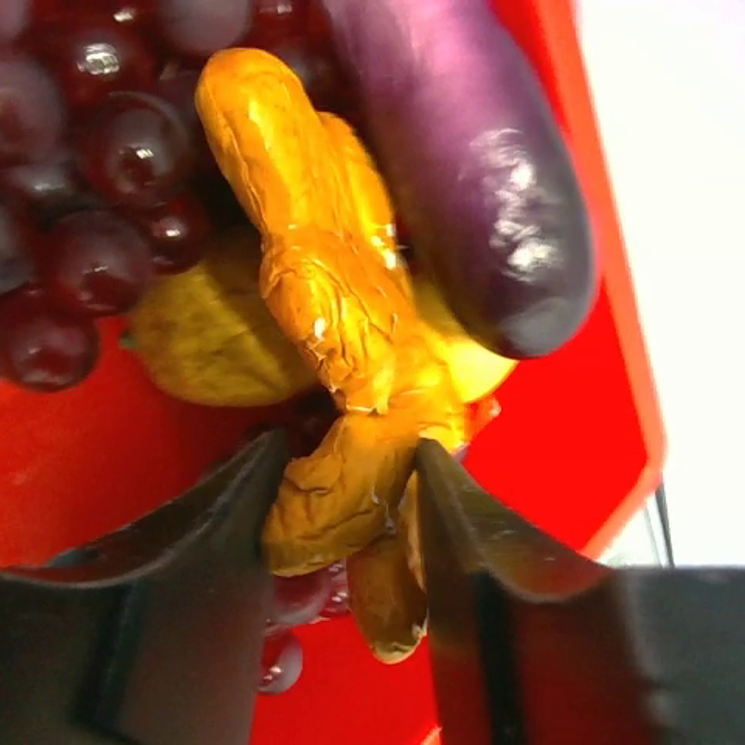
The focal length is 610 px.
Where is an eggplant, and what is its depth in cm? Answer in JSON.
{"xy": [471, 171], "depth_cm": 13.4}
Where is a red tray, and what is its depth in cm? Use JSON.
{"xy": [610, 404], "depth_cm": 22.8}
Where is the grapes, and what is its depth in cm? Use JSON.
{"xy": [20, 187], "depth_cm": 10.8}
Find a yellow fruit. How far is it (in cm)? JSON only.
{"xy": [331, 388], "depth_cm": 12.7}
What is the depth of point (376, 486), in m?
0.127
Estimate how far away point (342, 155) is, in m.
0.134
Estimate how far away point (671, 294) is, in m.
0.353
